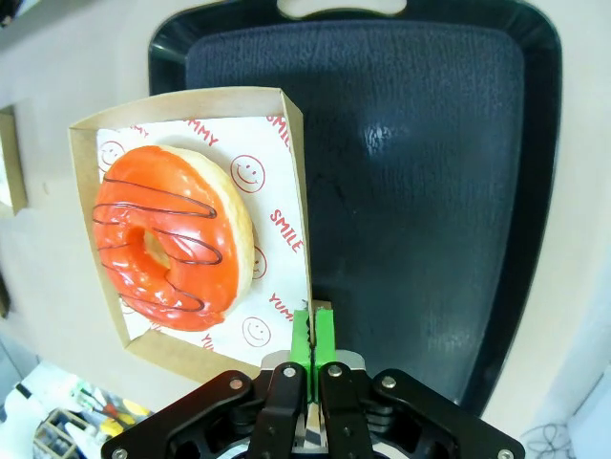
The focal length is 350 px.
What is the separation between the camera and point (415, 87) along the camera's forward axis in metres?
0.21

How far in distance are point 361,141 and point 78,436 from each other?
4.351 ft

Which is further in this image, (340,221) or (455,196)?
(340,221)

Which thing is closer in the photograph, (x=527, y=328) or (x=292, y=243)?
(x=292, y=243)

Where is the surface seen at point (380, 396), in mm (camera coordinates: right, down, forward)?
(21, 46, 92)

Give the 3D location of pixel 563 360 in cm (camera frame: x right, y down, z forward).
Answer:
(25.2, 11.9, 25.8)

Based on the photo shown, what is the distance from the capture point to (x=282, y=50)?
219mm

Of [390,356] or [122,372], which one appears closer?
[390,356]

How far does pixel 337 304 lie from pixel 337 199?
0.296 ft

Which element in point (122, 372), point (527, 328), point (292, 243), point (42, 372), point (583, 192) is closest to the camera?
point (292, 243)

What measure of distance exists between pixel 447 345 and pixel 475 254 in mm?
89

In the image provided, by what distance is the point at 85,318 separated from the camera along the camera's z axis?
1.357 feet

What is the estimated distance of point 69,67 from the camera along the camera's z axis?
26.9 centimetres

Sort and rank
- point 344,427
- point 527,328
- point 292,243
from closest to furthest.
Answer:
point 344,427
point 292,243
point 527,328

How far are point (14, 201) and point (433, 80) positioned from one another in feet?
1.60

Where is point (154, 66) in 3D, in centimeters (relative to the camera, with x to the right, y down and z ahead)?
(-11.5, -12.9, 22.1)

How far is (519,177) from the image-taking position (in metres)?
0.21

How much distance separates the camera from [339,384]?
0.312ft

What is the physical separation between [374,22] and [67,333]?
0.58 metres

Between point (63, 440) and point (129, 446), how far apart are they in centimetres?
373.9

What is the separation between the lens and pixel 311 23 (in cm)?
20.6

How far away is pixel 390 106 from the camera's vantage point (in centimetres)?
21.6

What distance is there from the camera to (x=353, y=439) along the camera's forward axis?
72 millimetres
